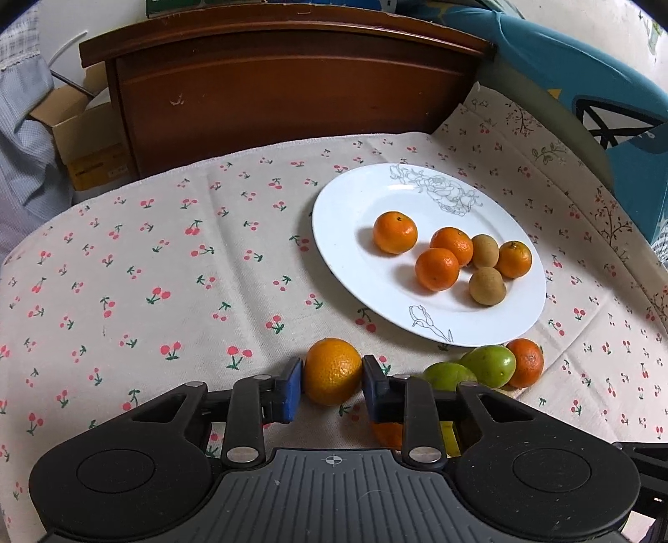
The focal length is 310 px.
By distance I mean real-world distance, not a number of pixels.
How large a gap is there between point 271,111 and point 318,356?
285 millimetres

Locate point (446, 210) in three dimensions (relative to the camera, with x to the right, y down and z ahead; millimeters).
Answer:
(105, -75, 277)

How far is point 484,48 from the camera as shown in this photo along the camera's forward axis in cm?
28.5

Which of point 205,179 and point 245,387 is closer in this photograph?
point 245,387

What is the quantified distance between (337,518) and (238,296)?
0.17m

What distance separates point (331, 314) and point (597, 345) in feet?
0.77

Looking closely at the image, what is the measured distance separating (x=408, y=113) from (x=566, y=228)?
9.73 inches

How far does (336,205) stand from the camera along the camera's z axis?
24.3 cm

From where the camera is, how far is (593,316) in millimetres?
219

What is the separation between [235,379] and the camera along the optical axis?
0.16 m

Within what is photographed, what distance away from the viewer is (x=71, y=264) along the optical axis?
189 millimetres

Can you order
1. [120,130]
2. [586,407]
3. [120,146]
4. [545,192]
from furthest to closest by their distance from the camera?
[120,146], [545,192], [120,130], [586,407]

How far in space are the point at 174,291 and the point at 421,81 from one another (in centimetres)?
37.0

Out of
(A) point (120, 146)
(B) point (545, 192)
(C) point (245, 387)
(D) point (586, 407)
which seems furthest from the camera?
(A) point (120, 146)

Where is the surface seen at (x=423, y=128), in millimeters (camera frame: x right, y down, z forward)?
(125, -225, 386)

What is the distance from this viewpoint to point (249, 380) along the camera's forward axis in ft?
0.33

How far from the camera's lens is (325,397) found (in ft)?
0.46

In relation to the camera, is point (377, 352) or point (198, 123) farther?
point (198, 123)

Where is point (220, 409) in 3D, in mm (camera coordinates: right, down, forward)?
(-37, 39, 91)

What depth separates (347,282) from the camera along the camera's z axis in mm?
193

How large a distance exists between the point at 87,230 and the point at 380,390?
27.6 centimetres

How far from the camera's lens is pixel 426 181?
292 mm

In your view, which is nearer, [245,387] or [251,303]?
[245,387]
